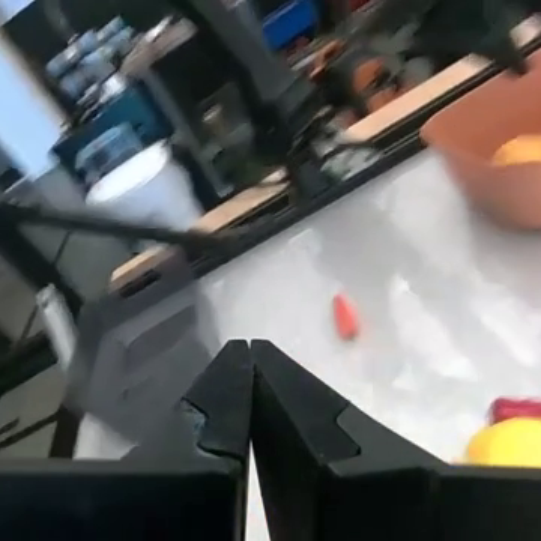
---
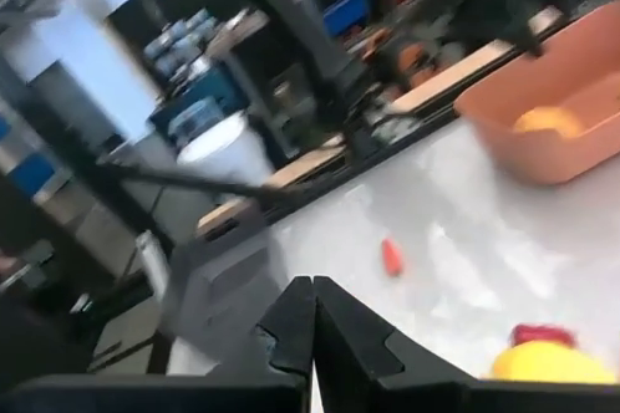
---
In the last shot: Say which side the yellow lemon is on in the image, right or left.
right
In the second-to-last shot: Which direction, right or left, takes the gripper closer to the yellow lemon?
right
